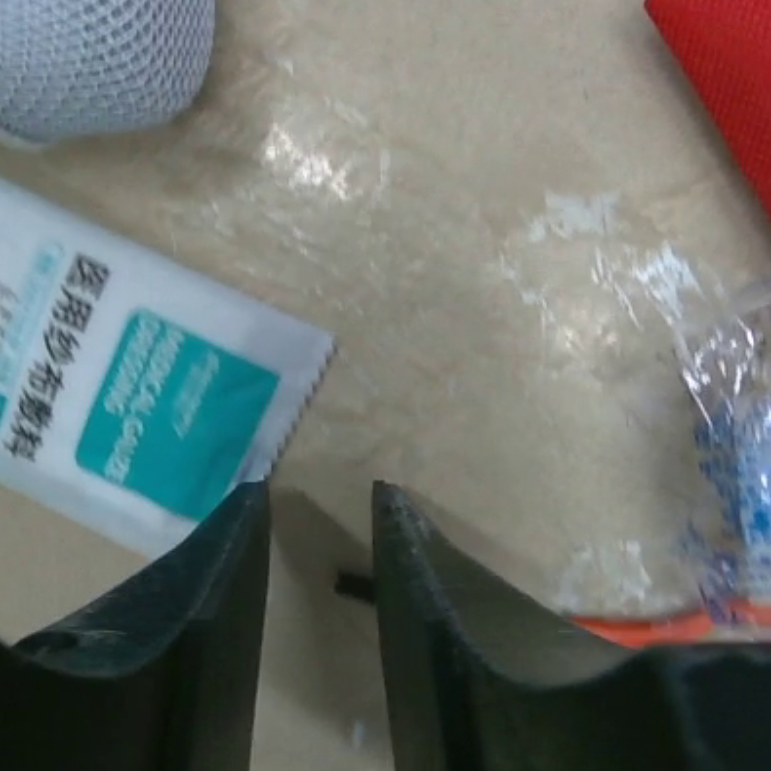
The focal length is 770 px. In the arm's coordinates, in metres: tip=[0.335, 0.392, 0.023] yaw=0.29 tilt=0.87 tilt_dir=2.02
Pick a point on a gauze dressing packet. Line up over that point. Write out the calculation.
Gauze dressing packet: pixel (41, 352)
Spot straight below the gripper: (322, 496)
Offset right in the picture ~ -0.058 m
Offset up in the picture ~ 0.029 m
Picture right, in the arm's axes = (cos(yaw), sin(yaw)) = (cos(0.29), sin(0.29)) = (0.958, 0.286)
Picture up, in the arm's axes = (-sin(yaw), cos(yaw)) = (-0.286, 0.958)
Move = offset right * picture right + offset up * picture up = -0.058 * (0.958, 0.286) + 0.029 * (-0.286, 0.958) = (-0.064, 0.011) m
Goal = tip + move = (0.335, 0.392) + (-0.064, 0.011) = (0.271, 0.403) m
Distance to move = sqrt((-0.064)**2 + 0.011**2) = 0.065 m
Lined up before moving (within 0.02 m)? 0.065 >= 0.02, so no
